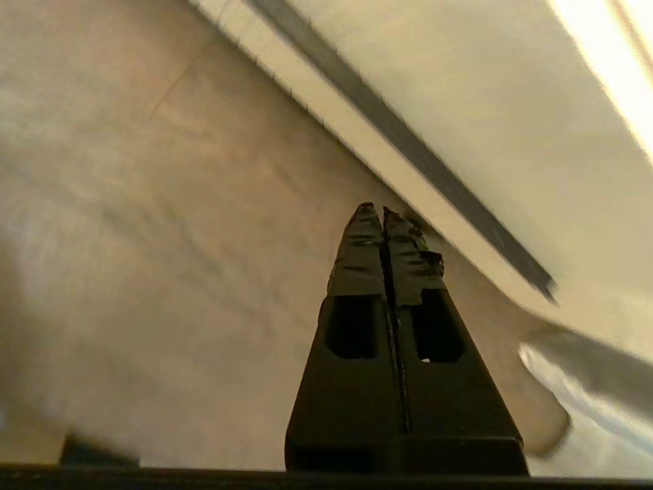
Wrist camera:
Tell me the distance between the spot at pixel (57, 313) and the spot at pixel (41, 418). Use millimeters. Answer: approx 123mm
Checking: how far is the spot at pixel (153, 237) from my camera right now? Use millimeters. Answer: Maybe 511mm.
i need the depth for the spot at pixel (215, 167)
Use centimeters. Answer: Somewhere near 52cm.
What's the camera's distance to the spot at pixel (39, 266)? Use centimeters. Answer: The spot at pixel (39, 266) sits about 47cm away.
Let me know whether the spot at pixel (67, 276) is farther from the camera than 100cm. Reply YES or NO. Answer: NO
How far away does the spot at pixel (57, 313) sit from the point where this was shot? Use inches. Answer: About 19in from the camera.
